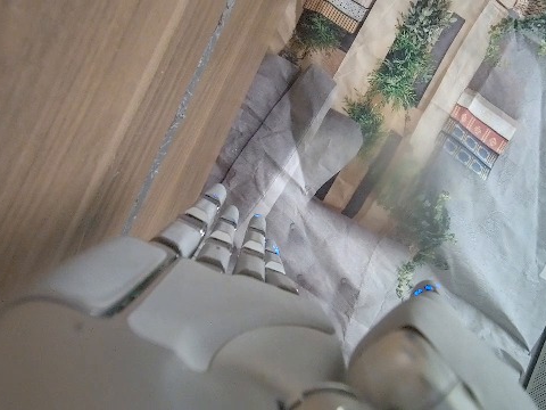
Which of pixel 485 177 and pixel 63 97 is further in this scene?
pixel 485 177

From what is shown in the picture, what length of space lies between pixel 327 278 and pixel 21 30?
53.4 centimetres

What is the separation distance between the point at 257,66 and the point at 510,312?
737 millimetres

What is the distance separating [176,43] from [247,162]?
326mm

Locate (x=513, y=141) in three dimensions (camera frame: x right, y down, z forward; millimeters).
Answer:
(527, -127, 565)

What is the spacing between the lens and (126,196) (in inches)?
9.45

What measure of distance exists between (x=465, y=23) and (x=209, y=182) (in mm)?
631

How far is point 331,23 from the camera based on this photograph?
54.2cm

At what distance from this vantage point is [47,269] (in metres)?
0.18

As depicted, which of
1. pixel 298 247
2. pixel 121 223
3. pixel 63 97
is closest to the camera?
pixel 63 97

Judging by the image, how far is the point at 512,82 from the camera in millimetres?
563

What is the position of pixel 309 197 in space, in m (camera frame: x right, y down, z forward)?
(0.082, -0.014, 0.565)

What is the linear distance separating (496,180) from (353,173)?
321 millimetres

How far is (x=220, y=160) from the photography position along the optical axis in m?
0.52

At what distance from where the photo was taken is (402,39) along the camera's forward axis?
0.56 metres

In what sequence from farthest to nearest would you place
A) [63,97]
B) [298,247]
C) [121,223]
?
[298,247] → [121,223] → [63,97]

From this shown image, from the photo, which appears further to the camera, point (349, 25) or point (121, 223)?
point (349, 25)

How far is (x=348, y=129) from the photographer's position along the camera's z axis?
53.3 centimetres

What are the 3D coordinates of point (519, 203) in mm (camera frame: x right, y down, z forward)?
(547, -3, 569)

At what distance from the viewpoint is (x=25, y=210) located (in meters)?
0.14

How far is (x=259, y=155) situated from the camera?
0.54 metres

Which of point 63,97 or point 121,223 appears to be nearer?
point 63,97

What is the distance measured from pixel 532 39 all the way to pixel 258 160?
64.5 centimetres
